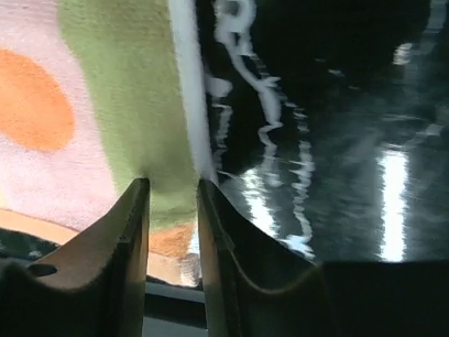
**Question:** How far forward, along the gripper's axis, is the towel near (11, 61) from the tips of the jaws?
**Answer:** 26 mm.

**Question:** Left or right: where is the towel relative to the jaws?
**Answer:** Left.

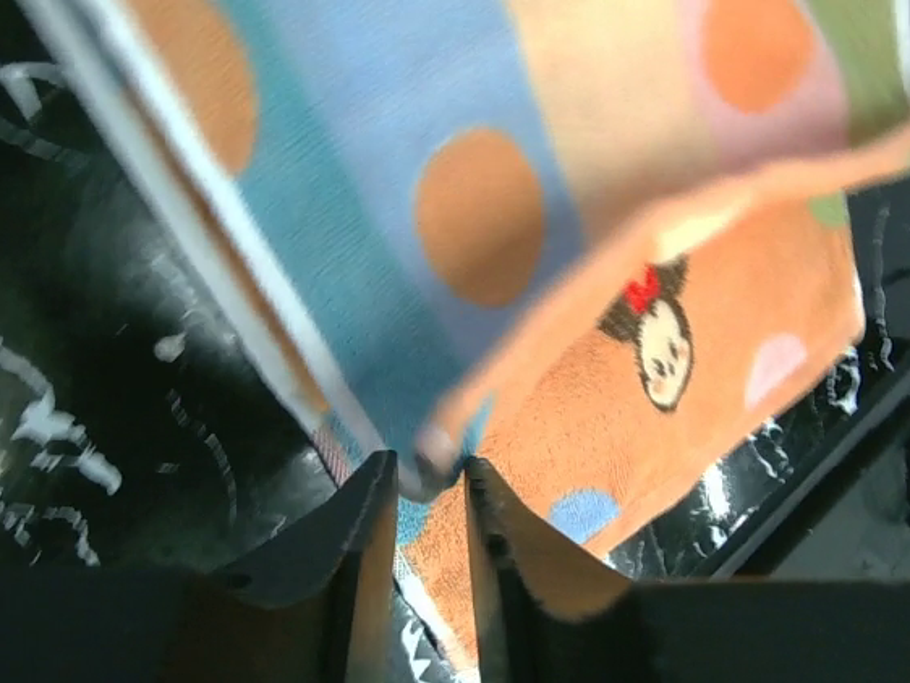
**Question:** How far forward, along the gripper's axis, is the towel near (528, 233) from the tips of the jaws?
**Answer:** 69 mm.

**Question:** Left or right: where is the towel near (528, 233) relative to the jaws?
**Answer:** Right.

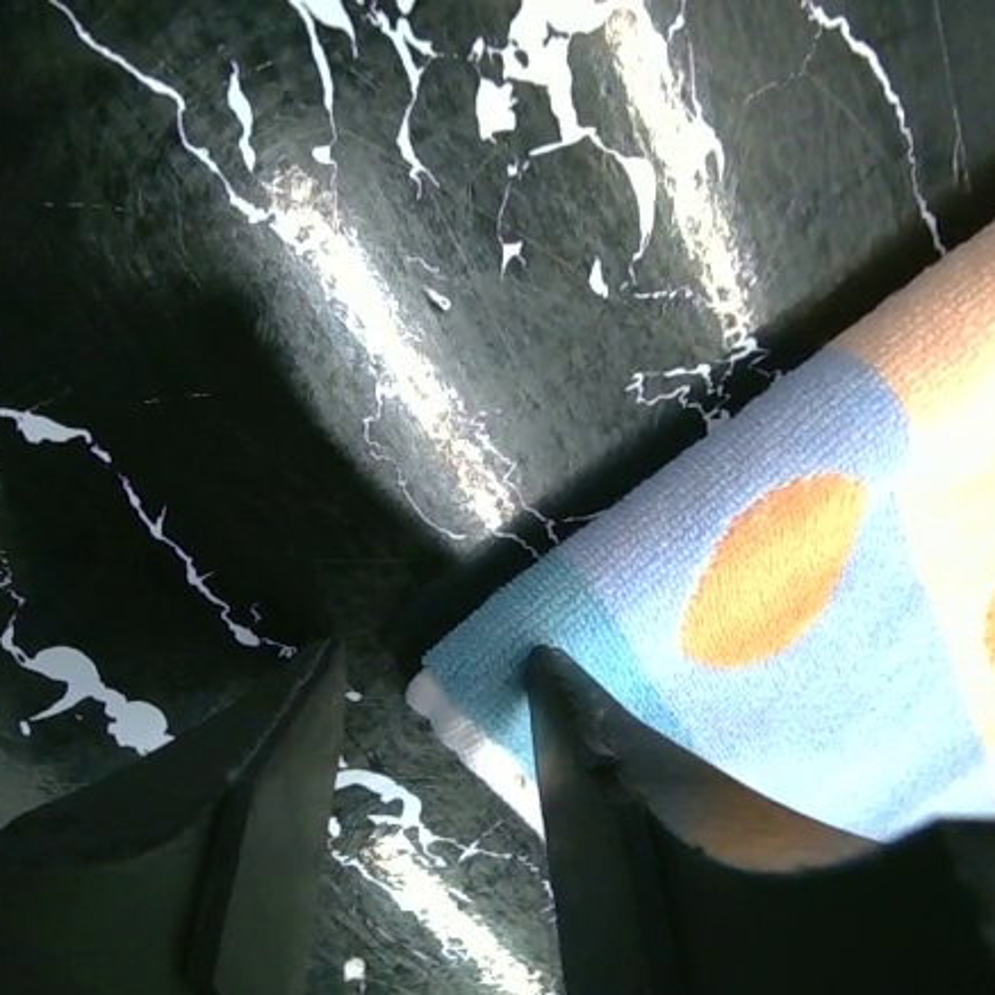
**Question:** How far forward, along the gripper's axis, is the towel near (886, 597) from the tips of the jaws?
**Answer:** 29 mm.

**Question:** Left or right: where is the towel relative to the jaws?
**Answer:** Right.

